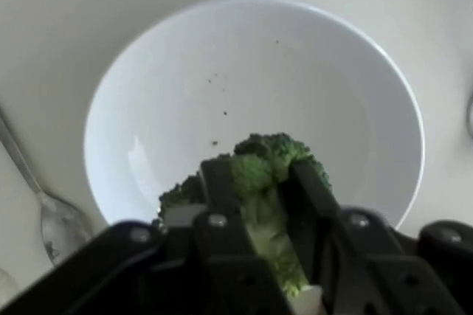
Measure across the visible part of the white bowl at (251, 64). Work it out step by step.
Physical size ≈ 16.8 cm
Edges: (89, 109), (418, 111)
Size in the image = sqrt((418 - 89)^2 + (111 - 109)^2) = 329 px
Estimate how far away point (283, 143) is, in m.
0.175
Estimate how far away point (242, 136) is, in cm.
34.2
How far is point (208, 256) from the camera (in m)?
0.108
